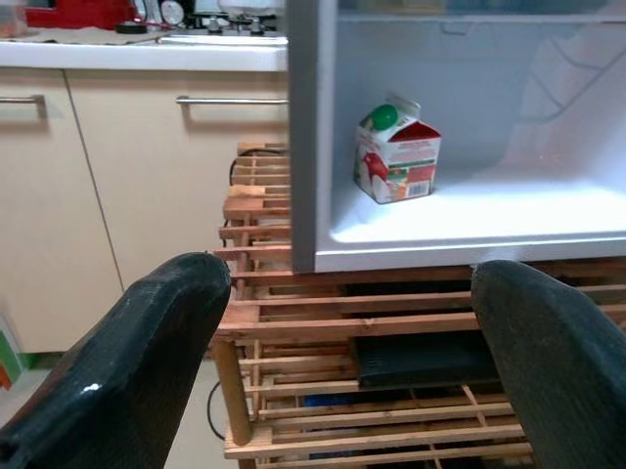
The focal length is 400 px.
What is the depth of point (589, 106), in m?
0.488
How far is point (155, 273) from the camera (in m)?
0.080
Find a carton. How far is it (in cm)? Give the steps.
Location: (397, 151)
Edge pixels: (394, 201), (401, 98)
Size in pixels = sqrt((401 - 394)**2 + (201 - 98)**2) = 103 px
Real size ~ 11.0 cm
Depth = focal length * real size / size in pixels = 400 * 11.0 / 103 = 42.7 cm
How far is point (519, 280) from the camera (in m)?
0.082
